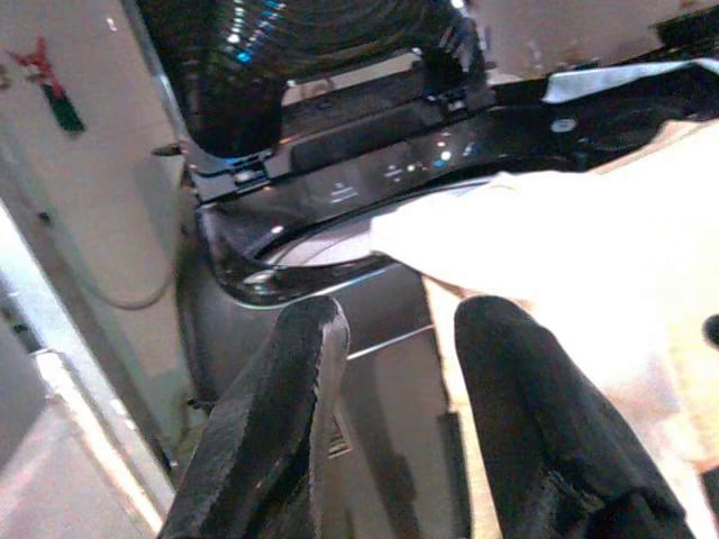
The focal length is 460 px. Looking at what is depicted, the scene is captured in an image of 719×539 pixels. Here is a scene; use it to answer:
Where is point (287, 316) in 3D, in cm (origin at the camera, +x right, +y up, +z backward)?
(-1.4, -0.8, -8.6)

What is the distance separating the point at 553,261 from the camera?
1.026 ft

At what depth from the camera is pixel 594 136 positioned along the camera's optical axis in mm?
533

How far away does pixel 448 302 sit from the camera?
0.310 m

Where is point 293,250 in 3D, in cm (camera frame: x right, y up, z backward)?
(-10.5, 3.1, -69.1)

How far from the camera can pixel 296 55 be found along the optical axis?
58.3 centimetres

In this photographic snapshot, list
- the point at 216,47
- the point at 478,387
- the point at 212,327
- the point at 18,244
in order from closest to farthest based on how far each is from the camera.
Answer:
the point at 478,387
the point at 18,244
the point at 212,327
the point at 216,47

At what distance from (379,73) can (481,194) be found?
0.427 metres

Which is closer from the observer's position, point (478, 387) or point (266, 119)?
point (478, 387)

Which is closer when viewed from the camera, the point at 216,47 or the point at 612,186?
the point at 612,186

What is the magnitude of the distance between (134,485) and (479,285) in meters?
0.251

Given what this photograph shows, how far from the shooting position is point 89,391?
258 millimetres

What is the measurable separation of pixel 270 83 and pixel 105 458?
1.567ft

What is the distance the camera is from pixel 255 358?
75 mm

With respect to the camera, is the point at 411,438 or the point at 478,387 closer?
the point at 478,387

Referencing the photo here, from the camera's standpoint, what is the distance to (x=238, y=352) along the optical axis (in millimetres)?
302

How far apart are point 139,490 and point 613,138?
0.548 m

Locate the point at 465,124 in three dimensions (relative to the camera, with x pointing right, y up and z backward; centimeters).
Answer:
(16.3, 23.5, -72.2)

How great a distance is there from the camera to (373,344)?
0.313m

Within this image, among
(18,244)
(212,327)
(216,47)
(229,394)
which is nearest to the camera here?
(229,394)

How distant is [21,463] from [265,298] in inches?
6.03

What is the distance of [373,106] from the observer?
26.89 inches

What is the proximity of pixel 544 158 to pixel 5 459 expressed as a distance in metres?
0.633
